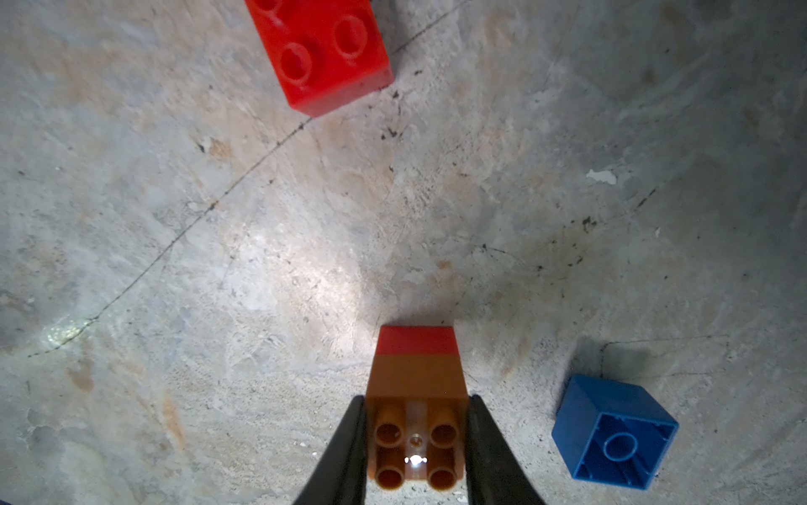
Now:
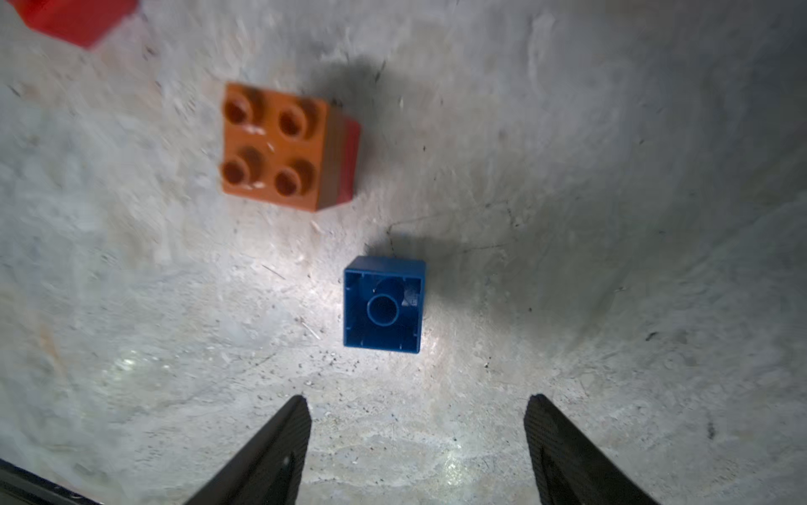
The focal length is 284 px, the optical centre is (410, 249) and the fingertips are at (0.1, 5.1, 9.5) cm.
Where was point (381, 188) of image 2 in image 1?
[609, 308]
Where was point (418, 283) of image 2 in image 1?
[670, 429]
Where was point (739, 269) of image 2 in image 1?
out of view
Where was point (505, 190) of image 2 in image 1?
[730, 325]
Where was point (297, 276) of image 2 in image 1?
[493, 380]
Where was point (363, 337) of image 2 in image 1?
[593, 470]
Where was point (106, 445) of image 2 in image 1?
out of view
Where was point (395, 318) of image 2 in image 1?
[630, 455]
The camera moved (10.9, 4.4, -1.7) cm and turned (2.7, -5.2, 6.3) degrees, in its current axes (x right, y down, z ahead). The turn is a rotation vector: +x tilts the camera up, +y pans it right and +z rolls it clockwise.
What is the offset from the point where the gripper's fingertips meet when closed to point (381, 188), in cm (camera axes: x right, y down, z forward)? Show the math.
Same point in image 1: (609, 308)
Lens distortion: small
With the camera's turn undone = (609, 308) rotated by (-2.7, 5.2, -6.3) degrees = (659, 301)
Disparity in x = 659 - 381 = 278 px
Pixels from centre = 659 - 410 = 249 px
Depth = (focal length * move right - pixels from centre * move ahead) / disparity = (284 * 10.9 - 249 * (-1.7)) / 278 = (3095.6 - (-423.3)) / 278 = 3518.9 / 278 = 12.7 cm
Right of the camera = (x - centre x) * depth / focal length = (381 - 410) * 12.7 / 284 = -1.3 cm
Down from the camera = (y - centre y) * depth / focal length = (188 - 249) * 12.7 / 284 = -2.7 cm
From the fingertips = (right, down, depth) - fingertips = (-1.3, -2.7, 12.7) - (0.1, 5.1, 9.5) = (-1.4, -7.8, 3.2) cm
Would closing now pinch that exact spot? no
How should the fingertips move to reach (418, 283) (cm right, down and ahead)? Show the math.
Same point in image 1: (670, 429)
Lens distortion: small
With the camera's turn undone = (670, 429) rotated by (-2.7, 5.2, -6.3) degrees = (754, 432)
Disparity in x = 754 - 418 = 336 px
Pixels from centre = 754 - 410 = 344 px
Depth = (focal length * move right - pixels from centre * move ahead) / disparity = (284 * 10.9 - 344 * (-1.7)) / 336 = (3095.6 - (-584.8)) / 336 = 3680.4 / 336 = 11.0 cm
Right of the camera = (x - centre x) * depth / focal length = (418 - 410) * 11.0 / 284 = 0.3 cm
Down from the camera = (y - centre y) * depth / focal length = (283 - 249) * 11.0 / 284 = 1.3 cm
From the fingertips = (right, down, depth) - fingertips = (0.3, 1.3, 11.0) - (0.1, 5.1, 9.5) = (0.2, -3.8, 1.5) cm
Would closing now pinch that exact spot? no
